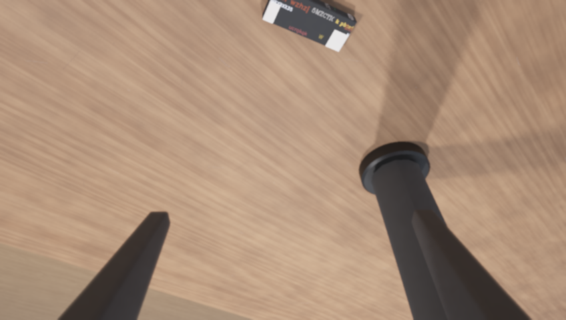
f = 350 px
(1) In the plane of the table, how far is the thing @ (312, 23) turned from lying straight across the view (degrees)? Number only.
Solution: 25
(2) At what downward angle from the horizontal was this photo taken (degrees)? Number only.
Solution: 44
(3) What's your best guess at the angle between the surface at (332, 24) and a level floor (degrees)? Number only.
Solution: 0
